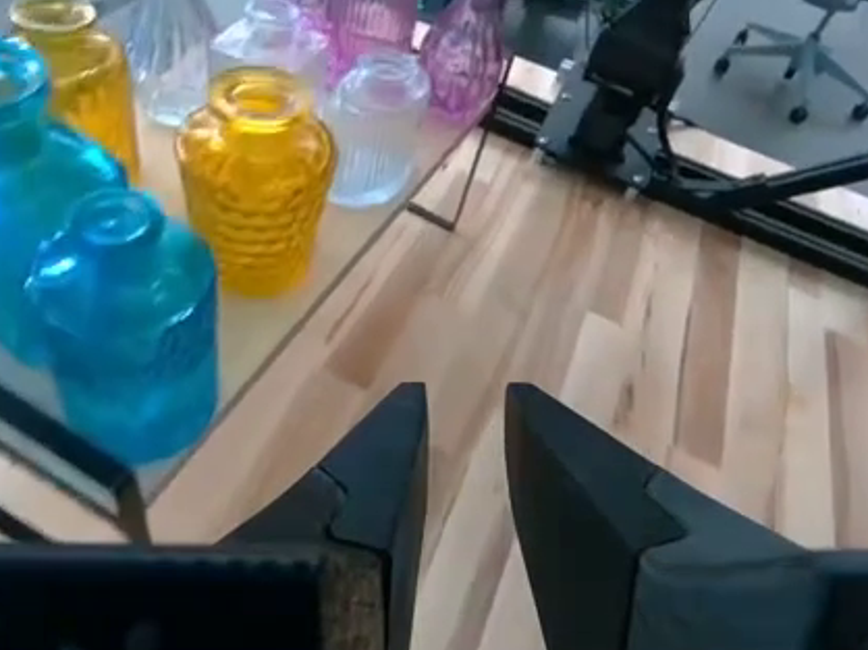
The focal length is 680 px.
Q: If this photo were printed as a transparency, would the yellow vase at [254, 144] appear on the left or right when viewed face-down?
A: right
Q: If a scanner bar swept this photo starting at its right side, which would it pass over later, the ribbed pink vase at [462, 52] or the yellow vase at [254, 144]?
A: the yellow vase
